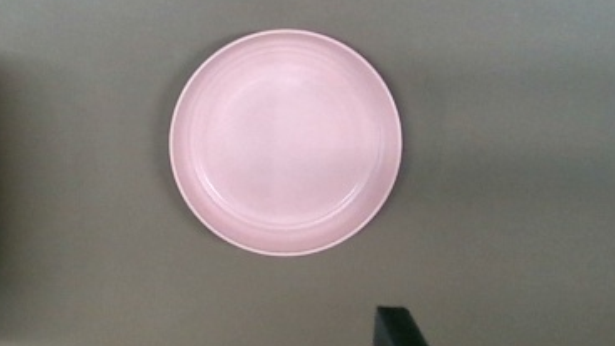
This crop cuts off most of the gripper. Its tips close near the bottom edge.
aligned with the pink plate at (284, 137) within 2.6 centimetres?
No

How far must you still advance to be level with the pink plate? I need it in cm.
41.3 centimetres

